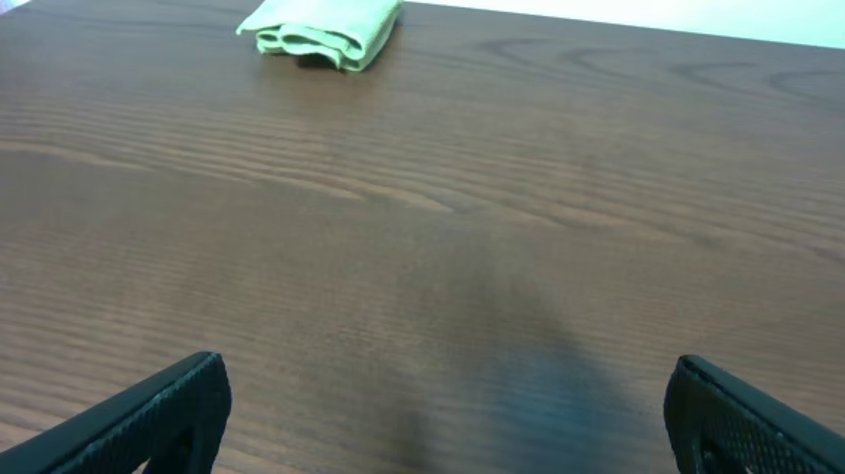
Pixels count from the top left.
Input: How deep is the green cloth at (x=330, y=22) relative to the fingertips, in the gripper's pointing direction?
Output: Approx. 388mm.
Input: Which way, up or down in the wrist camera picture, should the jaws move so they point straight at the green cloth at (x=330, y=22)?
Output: Up.
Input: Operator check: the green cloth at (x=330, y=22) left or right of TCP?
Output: Left.
